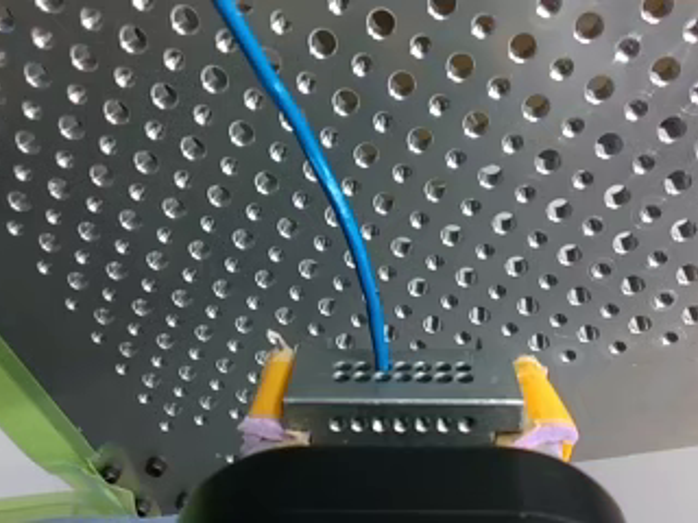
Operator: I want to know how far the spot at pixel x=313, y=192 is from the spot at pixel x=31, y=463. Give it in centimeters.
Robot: In the real scene, the spot at pixel x=313, y=192 and the spot at pixel x=31, y=463 are separated by 25.0cm, point to point.
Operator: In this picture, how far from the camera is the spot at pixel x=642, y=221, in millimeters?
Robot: Looking through the camera, the spot at pixel x=642, y=221 is about 231mm away.
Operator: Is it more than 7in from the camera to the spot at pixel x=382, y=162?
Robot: Yes
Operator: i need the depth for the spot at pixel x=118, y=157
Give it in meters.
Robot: Seen from the camera, the spot at pixel x=118, y=157 lies at a depth of 0.251m.
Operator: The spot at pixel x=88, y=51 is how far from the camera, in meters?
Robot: Along the camera's viewing axis, the spot at pixel x=88, y=51 is 0.230m out.
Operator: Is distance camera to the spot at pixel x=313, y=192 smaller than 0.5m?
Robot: Yes
